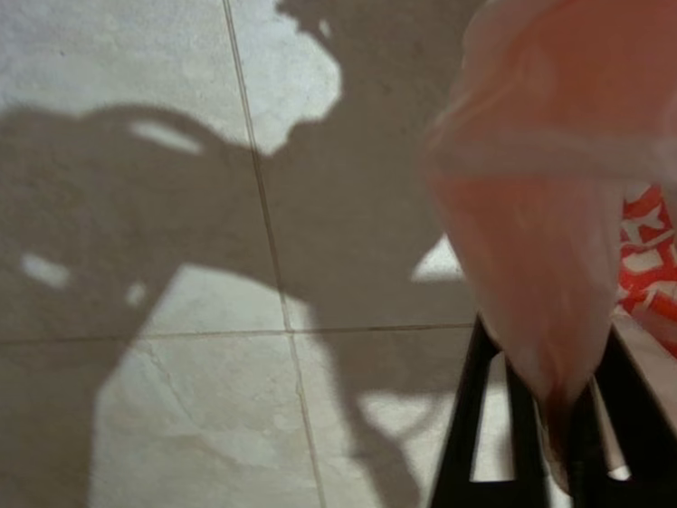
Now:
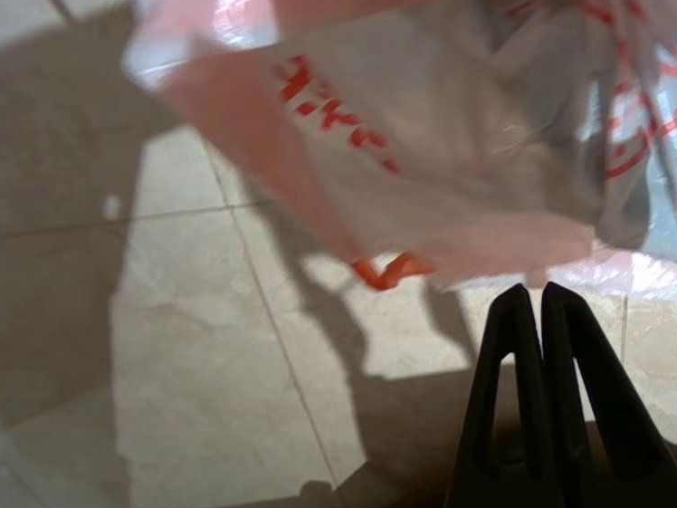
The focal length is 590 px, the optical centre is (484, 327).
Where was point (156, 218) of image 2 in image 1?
[199, 337]
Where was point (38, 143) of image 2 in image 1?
[77, 241]
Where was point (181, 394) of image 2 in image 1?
out of view
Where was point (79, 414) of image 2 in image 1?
out of view
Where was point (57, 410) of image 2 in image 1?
out of view
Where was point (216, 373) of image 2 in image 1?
out of view
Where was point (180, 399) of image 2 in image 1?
out of view
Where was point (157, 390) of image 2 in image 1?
out of view
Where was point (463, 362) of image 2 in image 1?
out of view
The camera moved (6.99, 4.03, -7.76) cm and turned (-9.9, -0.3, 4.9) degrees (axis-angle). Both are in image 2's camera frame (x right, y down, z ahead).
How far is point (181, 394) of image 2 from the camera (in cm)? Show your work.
In image 1: out of view, so can't triangulate
Depth ≈ 54.6 cm
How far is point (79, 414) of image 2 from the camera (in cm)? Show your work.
In image 1: out of view, so can't triangulate
Depth ≈ 55.1 cm
